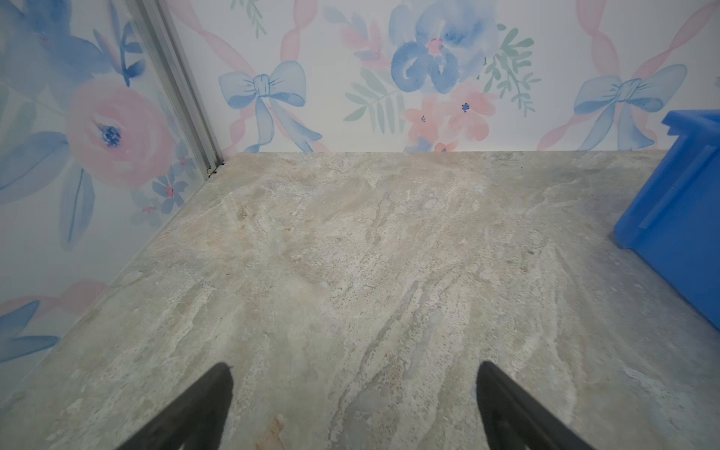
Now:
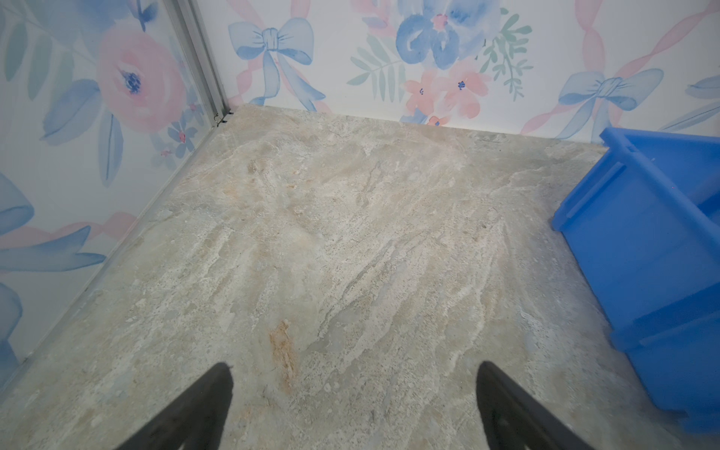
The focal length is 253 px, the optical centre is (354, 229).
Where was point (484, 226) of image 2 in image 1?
[531, 252]
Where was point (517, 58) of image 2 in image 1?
[522, 72]
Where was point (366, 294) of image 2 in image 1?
[393, 362]
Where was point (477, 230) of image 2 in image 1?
[524, 258]
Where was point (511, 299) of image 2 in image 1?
[602, 348]
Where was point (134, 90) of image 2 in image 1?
[112, 144]
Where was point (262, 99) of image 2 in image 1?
[257, 147]
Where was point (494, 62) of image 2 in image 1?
[498, 79]
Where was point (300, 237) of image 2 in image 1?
[298, 289]
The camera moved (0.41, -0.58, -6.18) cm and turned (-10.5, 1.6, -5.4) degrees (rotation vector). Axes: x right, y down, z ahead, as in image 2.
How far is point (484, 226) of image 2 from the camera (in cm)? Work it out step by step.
Same point in image 1: (531, 252)
Lens distortion: small
With the camera's turn undone = (531, 252) rotated by (10.5, -1.6, 5.4) degrees = (519, 221)
Disparity in x = 519 - 484 = 35 px
Pixels from centre = 519 - 354 = 165 px
Depth = (focal length × move right - pixels from centre × move ahead) / disparity = (253 × 0.41 - 165 × (-6.18)) / 35 = (103.73 - (-1019.7)) / 35 = 1123.43 / 35 = 32.1 cm
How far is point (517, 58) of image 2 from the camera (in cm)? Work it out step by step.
Same point in image 1: (522, 72)
Lens distortion: small, but non-square pixels can throw off triangulation
Depth by eye ≈ 39.6 cm
